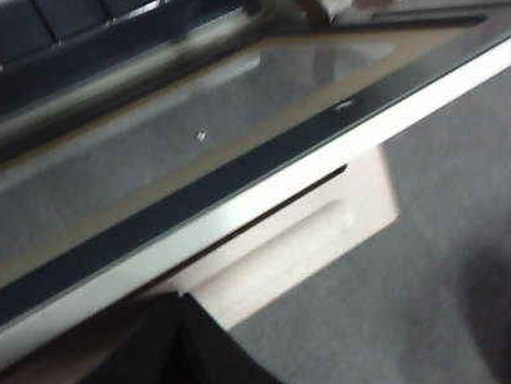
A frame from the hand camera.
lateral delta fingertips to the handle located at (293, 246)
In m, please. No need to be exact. 0.03 m to the right
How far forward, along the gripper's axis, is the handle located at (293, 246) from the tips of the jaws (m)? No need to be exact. 0.04 m
